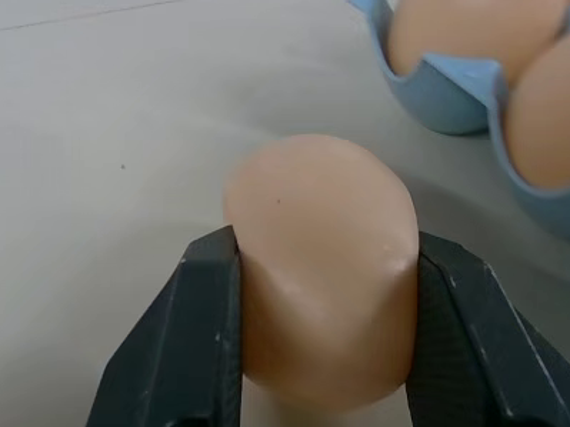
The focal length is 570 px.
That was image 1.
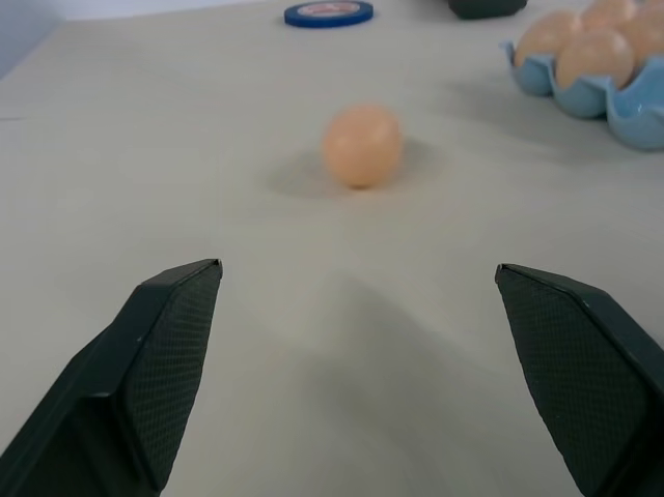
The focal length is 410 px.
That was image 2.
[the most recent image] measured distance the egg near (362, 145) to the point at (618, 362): 153mm
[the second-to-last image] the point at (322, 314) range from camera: 82mm
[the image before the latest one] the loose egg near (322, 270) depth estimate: 83mm
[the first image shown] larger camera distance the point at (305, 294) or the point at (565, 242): the point at (565, 242)
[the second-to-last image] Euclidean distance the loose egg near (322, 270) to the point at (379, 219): 13mm
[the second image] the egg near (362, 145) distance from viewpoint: 196mm
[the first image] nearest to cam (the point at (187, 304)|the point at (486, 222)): the point at (187, 304)
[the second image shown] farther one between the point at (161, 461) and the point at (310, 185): the point at (310, 185)
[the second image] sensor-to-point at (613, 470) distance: 62mm
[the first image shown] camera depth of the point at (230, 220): 96mm
